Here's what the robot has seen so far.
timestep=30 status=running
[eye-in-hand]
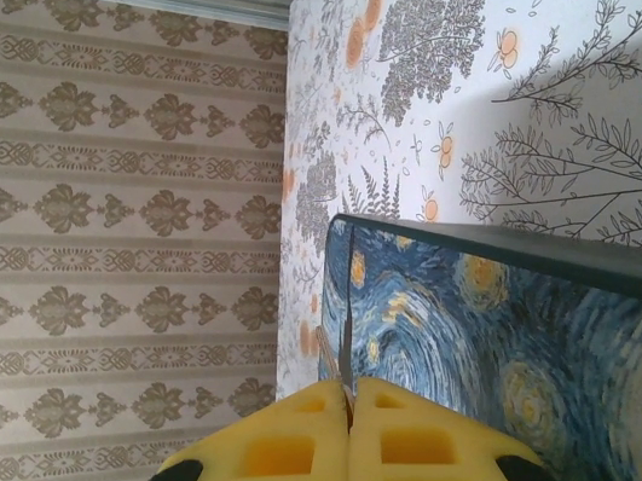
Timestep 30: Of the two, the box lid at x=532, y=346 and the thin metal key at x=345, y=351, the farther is the thin metal key.
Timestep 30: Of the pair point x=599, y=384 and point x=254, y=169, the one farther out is point x=254, y=169.
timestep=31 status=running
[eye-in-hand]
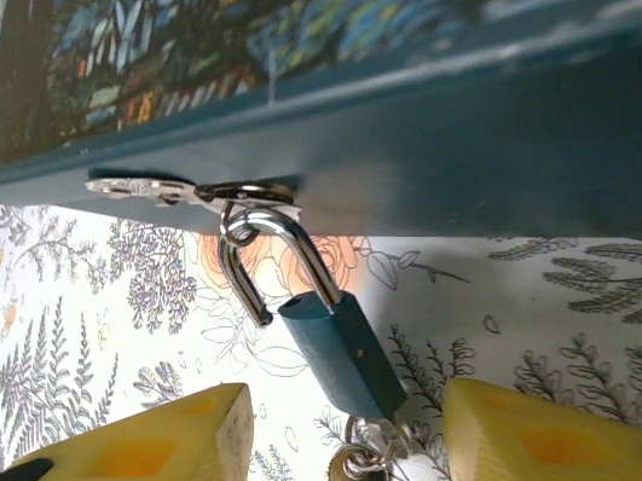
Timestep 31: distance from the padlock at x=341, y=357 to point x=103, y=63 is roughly 64 mm
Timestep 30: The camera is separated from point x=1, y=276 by 649 mm.
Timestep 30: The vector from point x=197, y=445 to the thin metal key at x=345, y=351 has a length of 99 mm.
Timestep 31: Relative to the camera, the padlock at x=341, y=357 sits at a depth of 92 mm.
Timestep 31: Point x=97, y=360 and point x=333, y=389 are 151 mm apart.
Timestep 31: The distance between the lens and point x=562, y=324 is 89 mm.
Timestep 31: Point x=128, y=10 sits 62 mm from the camera.
